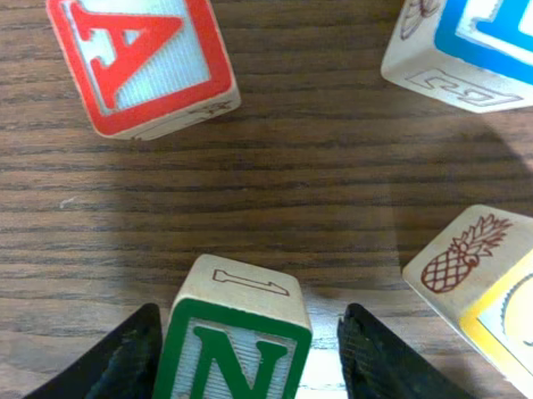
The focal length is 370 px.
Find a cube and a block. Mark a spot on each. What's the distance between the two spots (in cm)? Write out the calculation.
Cube: pixel (140, 40), depth ~ 6.9 cm
Block: pixel (509, 274), depth ~ 7.4 cm
Difference across the image ~ 8.5 cm
Depth difference = 7.4 - 6.9 = 0.5 cm
Straight-line distance = sqrt(difference across the image**2 + depth difference**2) = sqrt(8.5**2 + 0.5**2) = 8.5 cm
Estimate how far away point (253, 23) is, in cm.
9.7
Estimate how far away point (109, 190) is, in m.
0.103
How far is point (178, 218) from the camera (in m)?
0.104
